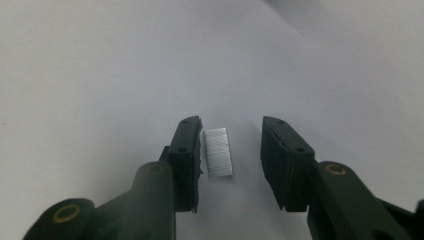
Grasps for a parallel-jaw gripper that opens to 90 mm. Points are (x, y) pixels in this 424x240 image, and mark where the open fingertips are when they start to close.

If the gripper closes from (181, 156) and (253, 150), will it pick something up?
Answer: Yes

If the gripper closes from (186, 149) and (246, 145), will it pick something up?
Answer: Yes

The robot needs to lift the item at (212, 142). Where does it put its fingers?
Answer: [[183, 157], [250, 148]]

